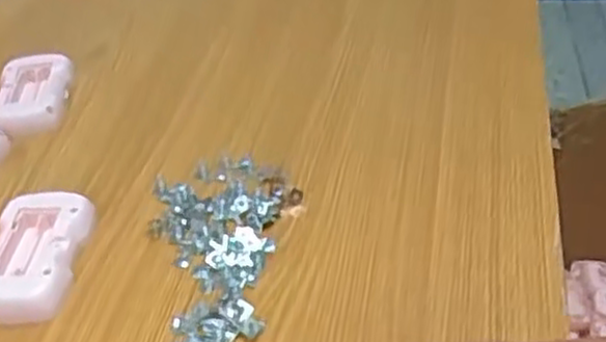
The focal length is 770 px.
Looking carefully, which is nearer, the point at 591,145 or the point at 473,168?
the point at 473,168

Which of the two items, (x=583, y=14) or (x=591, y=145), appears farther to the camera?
(x=583, y=14)

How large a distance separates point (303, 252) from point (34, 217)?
158mm

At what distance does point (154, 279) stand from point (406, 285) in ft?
0.443

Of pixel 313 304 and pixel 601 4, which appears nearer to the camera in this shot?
pixel 313 304

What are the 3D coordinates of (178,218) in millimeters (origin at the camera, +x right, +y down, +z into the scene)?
(-72, 28, 445)

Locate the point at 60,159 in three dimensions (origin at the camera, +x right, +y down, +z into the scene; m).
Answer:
(-0.164, -0.008, 0.516)

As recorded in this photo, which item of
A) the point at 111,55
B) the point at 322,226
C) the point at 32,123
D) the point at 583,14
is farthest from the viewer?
the point at 583,14

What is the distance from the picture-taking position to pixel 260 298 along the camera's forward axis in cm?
40.0

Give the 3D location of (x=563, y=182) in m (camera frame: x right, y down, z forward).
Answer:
(0.381, 0.016, 1.153)

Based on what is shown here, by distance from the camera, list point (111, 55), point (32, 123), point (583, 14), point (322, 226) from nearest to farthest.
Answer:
point (322, 226)
point (32, 123)
point (111, 55)
point (583, 14)

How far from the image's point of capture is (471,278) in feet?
1.321

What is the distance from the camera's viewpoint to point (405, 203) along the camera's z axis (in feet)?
1.466

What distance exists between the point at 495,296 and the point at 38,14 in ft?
1.626

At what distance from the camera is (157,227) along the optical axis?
0.443m

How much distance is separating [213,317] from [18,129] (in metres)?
0.235

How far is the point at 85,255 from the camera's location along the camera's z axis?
16.94 inches

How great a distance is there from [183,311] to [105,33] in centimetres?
33.7

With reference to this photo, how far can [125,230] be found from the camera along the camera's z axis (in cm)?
44.7

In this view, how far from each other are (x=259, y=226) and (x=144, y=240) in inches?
2.62

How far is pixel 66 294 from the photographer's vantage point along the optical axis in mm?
405

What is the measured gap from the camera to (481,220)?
43.3 centimetres

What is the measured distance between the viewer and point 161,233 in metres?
0.440
